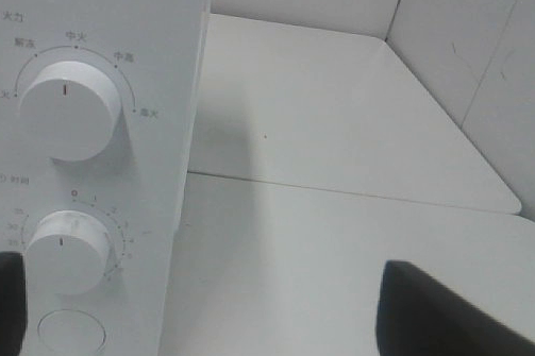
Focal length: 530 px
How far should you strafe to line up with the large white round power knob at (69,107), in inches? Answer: 2.0 inches to the left
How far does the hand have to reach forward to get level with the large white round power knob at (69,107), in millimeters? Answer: 95 millimeters
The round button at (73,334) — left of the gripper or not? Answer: Yes
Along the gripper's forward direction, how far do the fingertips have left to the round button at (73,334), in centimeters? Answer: 12.9 centimeters
